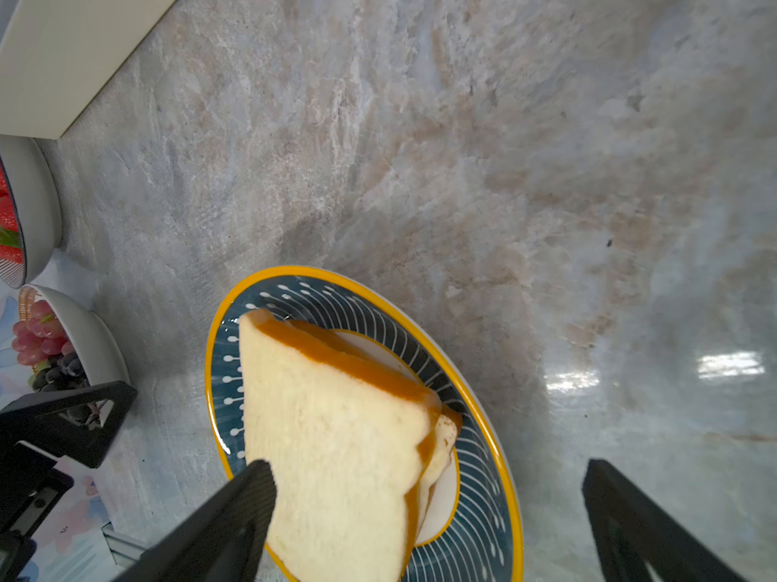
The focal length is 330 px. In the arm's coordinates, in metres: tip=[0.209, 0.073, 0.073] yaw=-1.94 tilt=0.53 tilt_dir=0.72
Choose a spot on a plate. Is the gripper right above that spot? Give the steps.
Plate: at (470, 540)
Where the gripper would land: (475, 420)
Error right in the picture ≈ -0.011 m
Error up in the picture ≈ -0.087 m
Picture right, in the arm's axes = (cos(yaw), sin(yaw)) = (cos(-1.94), sin(-1.94)) = (-0.361, -0.933)
Picture up, in the arm's axes = (-sin(yaw), cos(yaw)) = (0.933, -0.361)
Move = error right × picture right + error up × picture up = -0.011 × (-0.361, -0.933) + (-0.087) × (0.933, -0.361) = (-0.077, 0.042) m
New position = tip + move = (0.209, 0.073) + (-0.077, 0.042) = (0.132, 0.115) m
Length of the move = √((-0.077)² + 0.042²) = 0.088 m
Lined up (within 0.02 m)? 0.088 ≥ 0.02, so no
